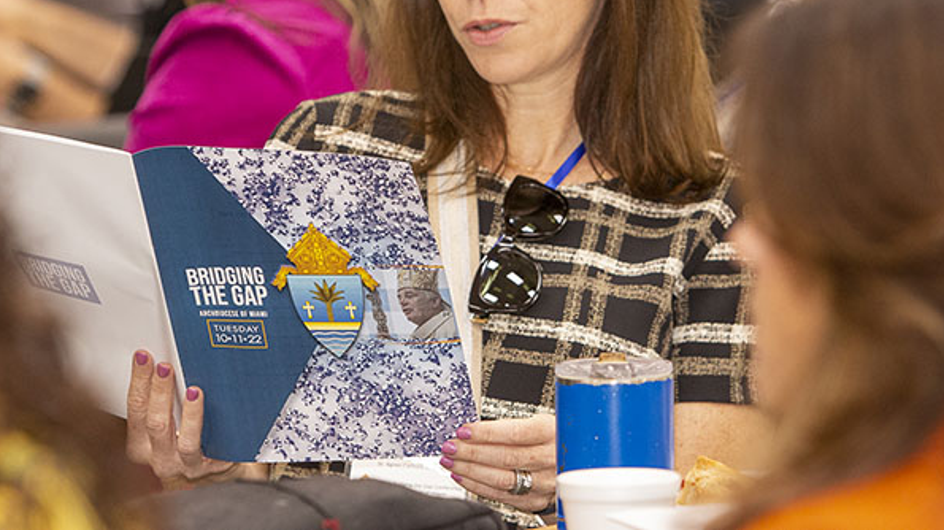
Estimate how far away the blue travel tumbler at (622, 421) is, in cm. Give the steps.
Opposite edges: (555, 414), (673, 414)
Real size ≈ 9.0 cm
Size in pixels = 673 - 555 = 118 px
Focal length ≈ 4170 px
Distance from the camera = focal length · real size / size in pixels = 4170 · 9.0 / 118 = 318.1 cm
